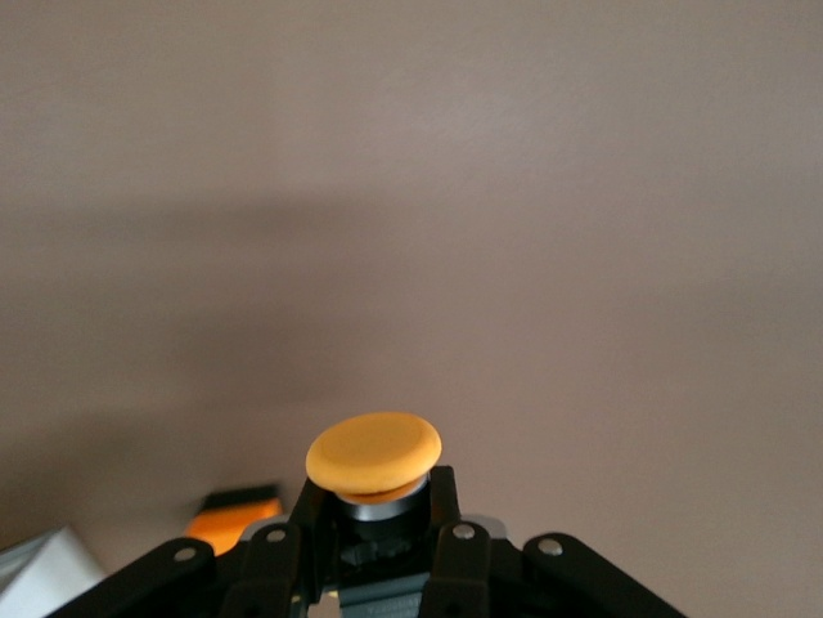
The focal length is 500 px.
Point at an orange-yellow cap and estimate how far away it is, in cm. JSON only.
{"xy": [373, 451], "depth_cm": 13.9}
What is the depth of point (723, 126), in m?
0.399
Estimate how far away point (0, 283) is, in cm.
40.1
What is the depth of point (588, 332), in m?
0.440
